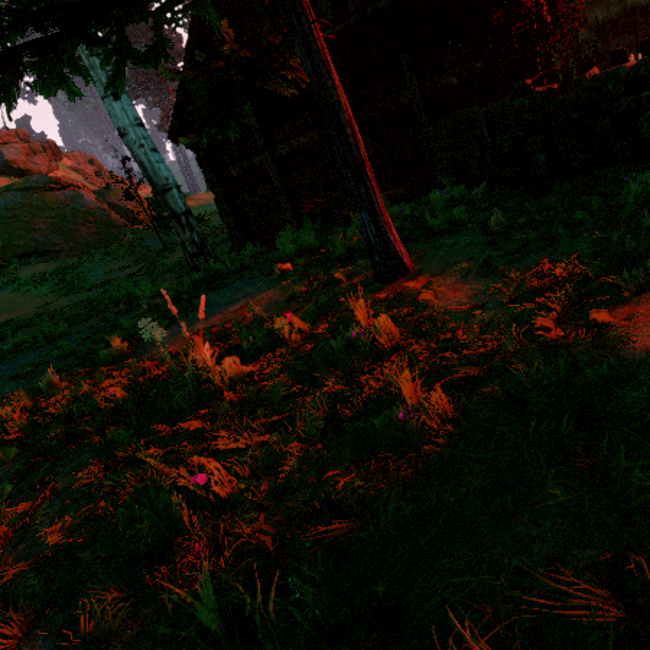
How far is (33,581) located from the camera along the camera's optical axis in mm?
2490

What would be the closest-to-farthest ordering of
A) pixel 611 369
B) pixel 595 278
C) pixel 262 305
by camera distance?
pixel 611 369, pixel 595 278, pixel 262 305

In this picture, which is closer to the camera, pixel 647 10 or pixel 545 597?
pixel 545 597

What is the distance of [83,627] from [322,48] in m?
4.52

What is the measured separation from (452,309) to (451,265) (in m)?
1.11

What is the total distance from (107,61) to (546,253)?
4320mm

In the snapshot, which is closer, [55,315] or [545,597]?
[545,597]

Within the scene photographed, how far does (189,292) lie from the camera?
8710mm

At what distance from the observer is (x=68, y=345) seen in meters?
7.56

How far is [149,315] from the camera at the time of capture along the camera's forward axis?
7.96 metres

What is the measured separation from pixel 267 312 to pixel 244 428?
2655mm

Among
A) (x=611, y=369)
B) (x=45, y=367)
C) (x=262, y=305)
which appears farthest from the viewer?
(x=45, y=367)

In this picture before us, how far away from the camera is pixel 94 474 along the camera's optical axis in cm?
346

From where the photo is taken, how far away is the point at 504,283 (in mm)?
3709

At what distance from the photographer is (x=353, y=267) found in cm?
590

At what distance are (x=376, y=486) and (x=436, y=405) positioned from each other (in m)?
0.50

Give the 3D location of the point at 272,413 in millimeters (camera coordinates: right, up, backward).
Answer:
(-341, -603, -3122)

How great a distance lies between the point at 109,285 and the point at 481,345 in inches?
803

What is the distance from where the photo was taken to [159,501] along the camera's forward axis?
250 centimetres

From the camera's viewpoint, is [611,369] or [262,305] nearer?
[611,369]

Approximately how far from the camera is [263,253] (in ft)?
35.2

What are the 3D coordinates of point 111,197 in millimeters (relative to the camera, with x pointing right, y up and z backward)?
(-16221, 9746, -37938)

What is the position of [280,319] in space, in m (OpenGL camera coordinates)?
(-0.39, 0.04, -4.38)
